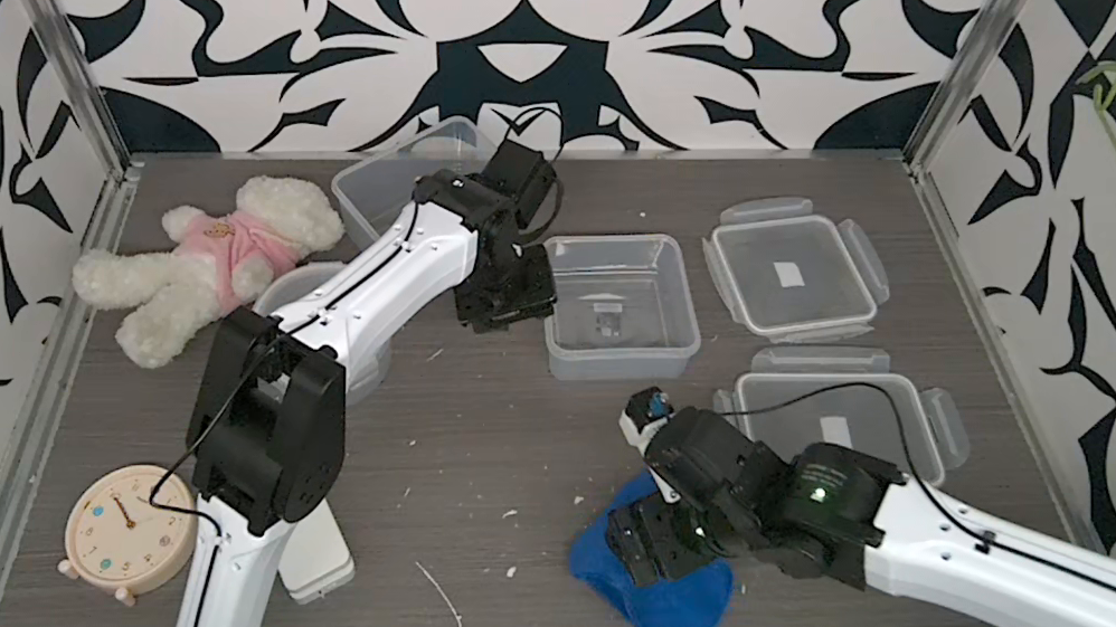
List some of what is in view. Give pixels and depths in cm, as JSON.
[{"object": "white teddy bear pink shirt", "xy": [215, 264], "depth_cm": 99.4}]
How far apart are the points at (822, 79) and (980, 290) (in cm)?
35.2
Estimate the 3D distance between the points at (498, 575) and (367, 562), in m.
0.134
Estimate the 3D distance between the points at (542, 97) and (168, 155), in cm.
56.0
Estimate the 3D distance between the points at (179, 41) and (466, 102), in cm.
39.2
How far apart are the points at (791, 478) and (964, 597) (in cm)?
11.9
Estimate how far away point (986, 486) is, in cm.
92.4
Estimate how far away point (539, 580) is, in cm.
85.6
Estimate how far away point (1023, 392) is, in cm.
104.9
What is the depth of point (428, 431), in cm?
96.1
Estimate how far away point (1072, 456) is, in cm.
96.4
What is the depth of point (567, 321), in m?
0.924
